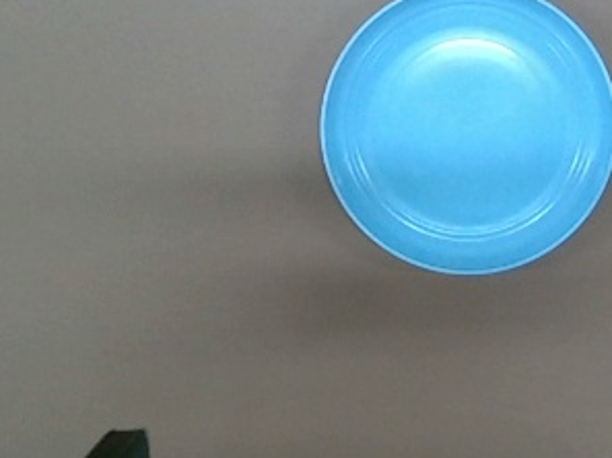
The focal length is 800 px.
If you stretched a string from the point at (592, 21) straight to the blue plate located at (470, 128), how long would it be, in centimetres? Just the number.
11.1
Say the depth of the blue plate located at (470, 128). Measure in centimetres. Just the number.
53.7
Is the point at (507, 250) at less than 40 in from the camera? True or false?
true
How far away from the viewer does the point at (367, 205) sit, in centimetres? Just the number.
55.4
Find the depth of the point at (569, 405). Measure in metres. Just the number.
0.583
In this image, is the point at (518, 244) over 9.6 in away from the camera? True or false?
true
